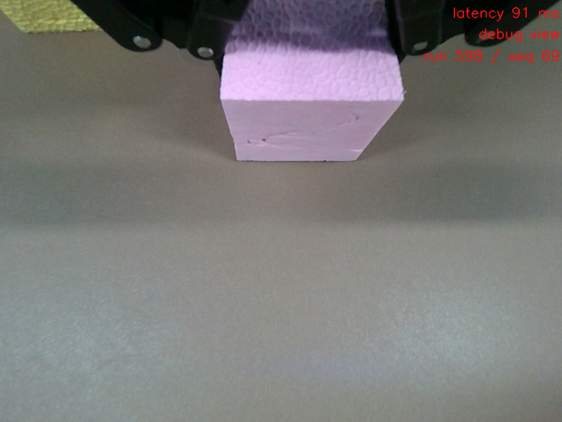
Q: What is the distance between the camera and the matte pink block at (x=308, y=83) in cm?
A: 11.2
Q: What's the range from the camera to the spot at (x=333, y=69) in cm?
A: 11.3
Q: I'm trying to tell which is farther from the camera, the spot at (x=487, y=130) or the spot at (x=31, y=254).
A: spot at (x=487, y=130)
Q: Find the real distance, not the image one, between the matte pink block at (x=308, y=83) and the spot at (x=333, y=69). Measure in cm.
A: 1.0
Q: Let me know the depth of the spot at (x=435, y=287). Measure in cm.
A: 16.2
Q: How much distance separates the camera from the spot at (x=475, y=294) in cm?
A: 16.2
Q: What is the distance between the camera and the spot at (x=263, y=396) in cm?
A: 14.9
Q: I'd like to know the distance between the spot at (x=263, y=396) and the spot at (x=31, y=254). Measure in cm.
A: 12.6
